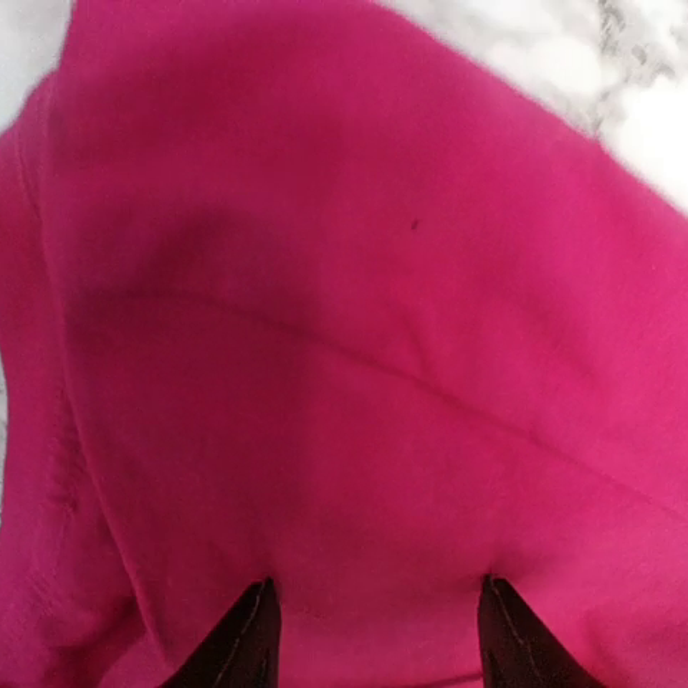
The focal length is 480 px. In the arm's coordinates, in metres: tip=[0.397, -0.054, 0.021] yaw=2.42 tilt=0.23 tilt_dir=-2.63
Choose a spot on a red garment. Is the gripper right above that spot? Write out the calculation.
Red garment: at (351, 333)
Going straight down, the gripper lands at: (378, 597)
Gap right in the image ≈ -0.003 m
Gap up in the image ≈ 0.056 m
Image right, in the arm's axes = (cos(yaw), sin(yaw)) = (cos(2.42), sin(2.42)) = (-0.751, 0.661)
Image up, in the arm's axes = (-sin(yaw), cos(yaw)) = (-0.661, -0.751)
Move = gap right × image right + gap up × image up = -0.003 × (-0.751, 0.661) + 0.056 × (-0.661, -0.751) = (-0.035, -0.044) m
Goal = tip + move = (0.397, -0.054) + (-0.035, -0.044) = (0.362, -0.098) m
Length of the move = √((-0.035)² + (-0.044)²) = 0.056 m
Lined up (within 0.02 m)? 0.056 ≥ 0.02, so no
